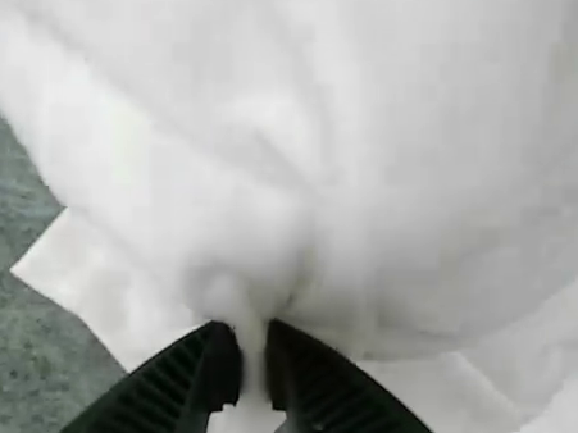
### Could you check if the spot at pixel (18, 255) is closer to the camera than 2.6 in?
nope

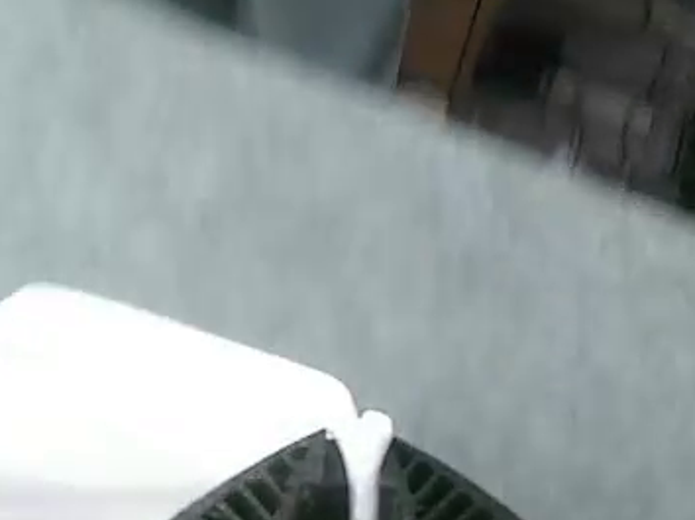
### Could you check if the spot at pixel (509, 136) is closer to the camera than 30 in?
nope

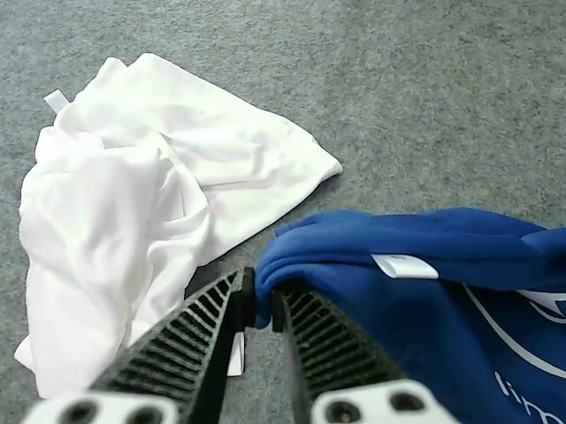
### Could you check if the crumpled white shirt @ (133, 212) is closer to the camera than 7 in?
nope

